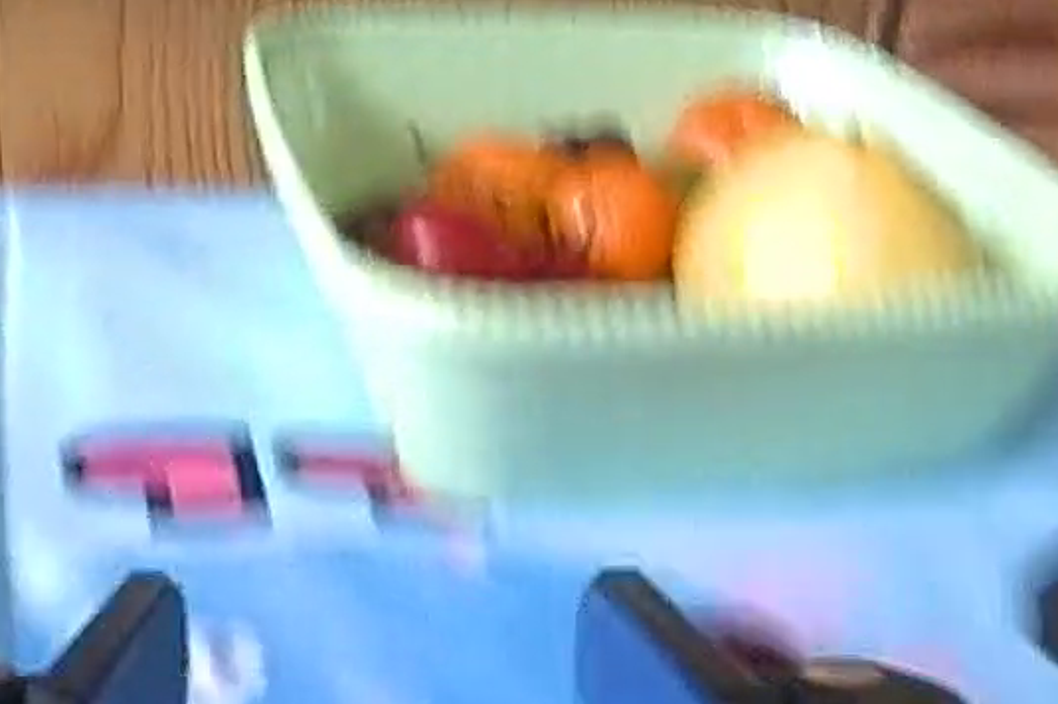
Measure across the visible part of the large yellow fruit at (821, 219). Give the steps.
Physical span: about 5.6 cm
Opposite edges: (683, 219), (958, 219)
Apparent span = 958 - 683 = 275 px
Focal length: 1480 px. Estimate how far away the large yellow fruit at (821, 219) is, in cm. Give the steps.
Distance = focal length * physical span / apparent span = 1480 * 5.6 / 275 = 30.1 cm
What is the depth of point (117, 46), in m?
0.42
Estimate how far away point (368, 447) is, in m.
0.29
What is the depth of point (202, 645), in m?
0.23
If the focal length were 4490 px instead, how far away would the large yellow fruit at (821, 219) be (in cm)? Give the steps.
Distance = focal length * physical span / apparent span = 4490 * 5.6 / 275 = 91.4 cm
